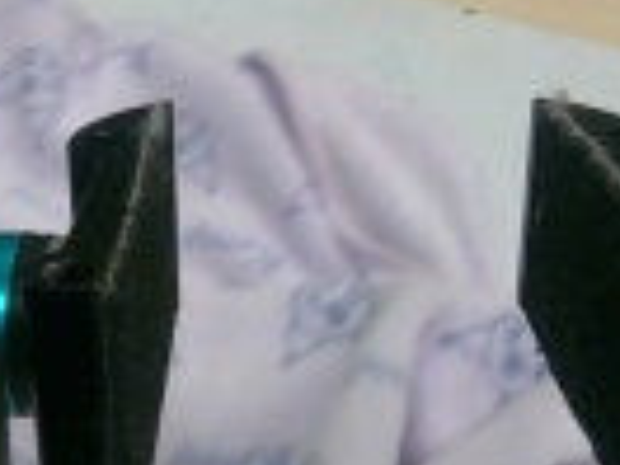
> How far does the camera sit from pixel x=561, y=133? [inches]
The distance between the camera and pixel x=561, y=133 comes out to 3.8 inches.
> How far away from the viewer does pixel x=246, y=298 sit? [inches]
The photo places pixel x=246, y=298 at a depth of 10.6 inches.
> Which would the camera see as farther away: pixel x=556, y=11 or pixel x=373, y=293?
Between pixel x=556, y=11 and pixel x=373, y=293, the one lying at greater depth is pixel x=556, y=11.
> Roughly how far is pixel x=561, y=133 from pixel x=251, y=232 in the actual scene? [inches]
Going straight from pixel x=561, y=133 to pixel x=251, y=232 covers 7.6 inches.
